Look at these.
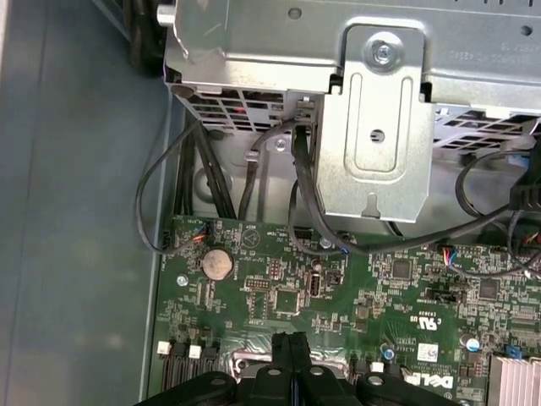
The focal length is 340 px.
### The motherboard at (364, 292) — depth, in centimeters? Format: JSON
{"value_cm": 22.4}

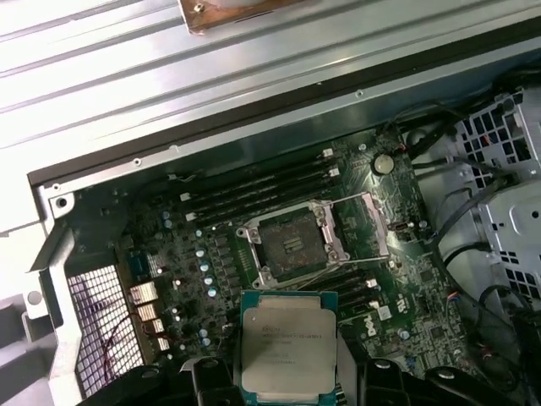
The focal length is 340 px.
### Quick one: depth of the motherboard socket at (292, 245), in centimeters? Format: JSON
{"value_cm": 34.2}

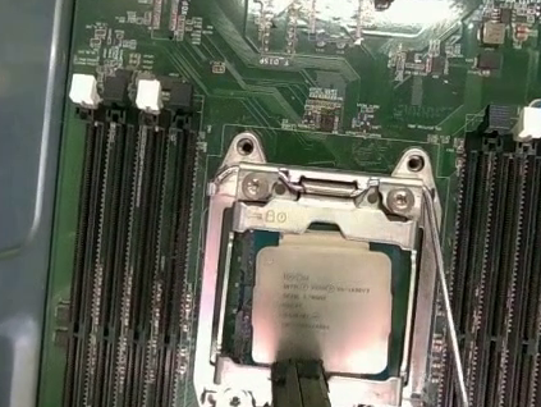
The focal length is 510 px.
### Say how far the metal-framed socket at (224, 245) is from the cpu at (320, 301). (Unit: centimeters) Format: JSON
{"value_cm": 3.6}

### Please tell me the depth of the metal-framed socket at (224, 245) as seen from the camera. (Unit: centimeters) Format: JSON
{"value_cm": 16.8}

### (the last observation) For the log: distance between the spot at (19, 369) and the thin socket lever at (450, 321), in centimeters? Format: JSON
{"value_cm": 14.3}

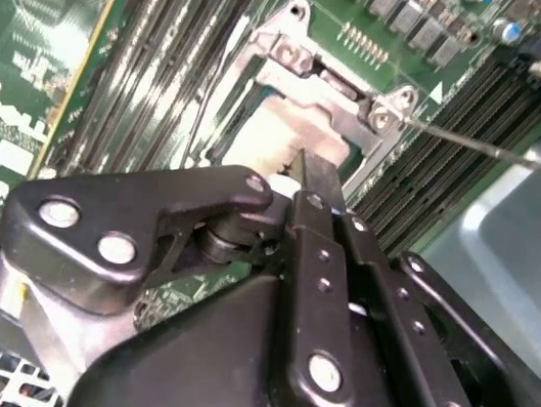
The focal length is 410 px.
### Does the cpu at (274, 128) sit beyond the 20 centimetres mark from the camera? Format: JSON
{"value": false}

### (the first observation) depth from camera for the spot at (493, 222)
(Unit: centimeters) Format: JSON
{"value_cm": 21.8}

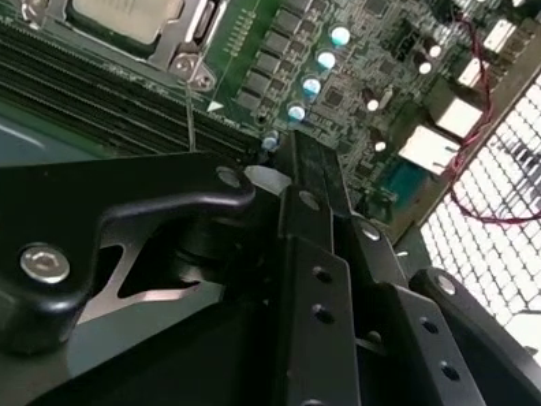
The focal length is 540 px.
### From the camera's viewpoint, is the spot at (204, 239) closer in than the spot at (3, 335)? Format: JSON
{"value": false}

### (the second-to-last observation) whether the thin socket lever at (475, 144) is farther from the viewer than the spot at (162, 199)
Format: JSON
{"value": true}

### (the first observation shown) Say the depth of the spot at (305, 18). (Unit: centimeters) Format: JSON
{"value_cm": 14.6}

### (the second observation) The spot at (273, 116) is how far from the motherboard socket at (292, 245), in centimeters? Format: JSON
{"value_cm": 17.3}

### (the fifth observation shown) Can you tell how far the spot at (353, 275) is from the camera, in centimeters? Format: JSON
{"value_cm": 11.0}

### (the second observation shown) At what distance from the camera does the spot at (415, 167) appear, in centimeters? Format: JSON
{"value_cm": 36.1}

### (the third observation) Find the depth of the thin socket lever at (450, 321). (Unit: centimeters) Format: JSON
{"value_cm": 16.7}

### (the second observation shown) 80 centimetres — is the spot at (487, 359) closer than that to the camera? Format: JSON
{"value": true}

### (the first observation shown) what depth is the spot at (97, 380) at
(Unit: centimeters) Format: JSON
{"value_cm": 16.5}

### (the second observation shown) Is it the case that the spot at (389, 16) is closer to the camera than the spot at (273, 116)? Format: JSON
{"value": false}

